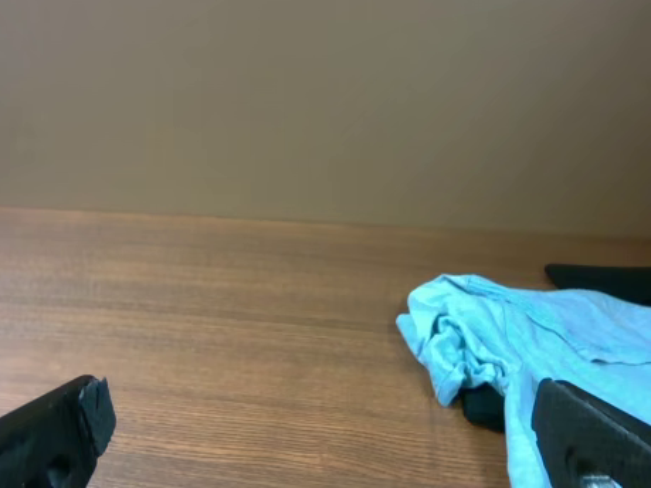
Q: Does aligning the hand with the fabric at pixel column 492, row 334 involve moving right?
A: yep
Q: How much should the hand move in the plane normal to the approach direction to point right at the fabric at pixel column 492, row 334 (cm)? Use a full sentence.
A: The alignment correction needed for the fabric at pixel column 492, row 334 in the gripper's frame is 13.7 centimetres right and 16.2 centimetres down.
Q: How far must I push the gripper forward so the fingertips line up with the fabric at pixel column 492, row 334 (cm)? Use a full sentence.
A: Only counting the approach direction, the fabric at pixel column 492, row 334 is forward of the fingertip plane by 23.6 centimetres.
